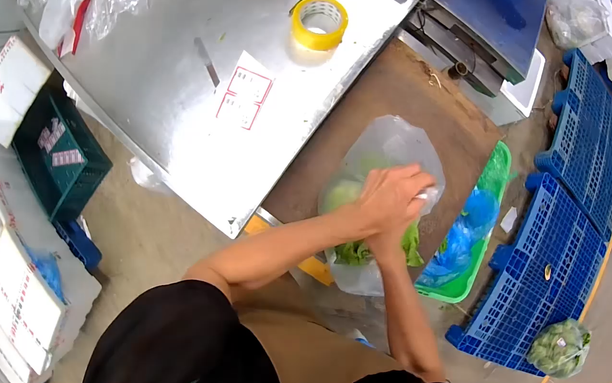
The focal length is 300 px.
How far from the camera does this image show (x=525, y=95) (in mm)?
1108

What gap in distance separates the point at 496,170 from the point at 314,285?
951mm

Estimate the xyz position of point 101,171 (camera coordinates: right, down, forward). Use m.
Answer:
(-1.017, -0.074, 1.204)

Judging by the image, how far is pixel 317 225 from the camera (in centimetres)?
36.7

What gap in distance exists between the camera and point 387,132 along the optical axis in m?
0.507

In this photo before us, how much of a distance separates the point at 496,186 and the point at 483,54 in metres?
0.525

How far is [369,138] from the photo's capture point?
52.3 centimetres

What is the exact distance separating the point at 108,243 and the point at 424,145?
58.32 inches

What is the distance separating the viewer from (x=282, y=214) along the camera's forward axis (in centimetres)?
71.3

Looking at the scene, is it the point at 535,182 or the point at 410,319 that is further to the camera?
the point at 535,182

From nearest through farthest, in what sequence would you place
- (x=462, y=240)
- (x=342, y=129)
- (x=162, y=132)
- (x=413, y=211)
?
(x=413, y=211) → (x=162, y=132) → (x=342, y=129) → (x=462, y=240)

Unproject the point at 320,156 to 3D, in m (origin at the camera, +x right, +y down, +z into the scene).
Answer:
(0.033, -0.083, 0.696)

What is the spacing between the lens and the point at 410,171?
0.381m

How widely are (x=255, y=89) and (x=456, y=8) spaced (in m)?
0.797

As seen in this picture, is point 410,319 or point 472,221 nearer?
point 410,319

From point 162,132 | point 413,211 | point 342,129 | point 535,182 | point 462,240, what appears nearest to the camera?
point 413,211

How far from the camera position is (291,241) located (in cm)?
36.2

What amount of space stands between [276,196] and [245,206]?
209mm

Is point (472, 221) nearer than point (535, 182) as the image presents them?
Yes

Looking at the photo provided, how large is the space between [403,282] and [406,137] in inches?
10.13

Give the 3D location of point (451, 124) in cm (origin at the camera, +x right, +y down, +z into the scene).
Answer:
(41.1, -18.7, 74.6)

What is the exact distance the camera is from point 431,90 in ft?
2.439

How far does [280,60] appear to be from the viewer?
513 mm
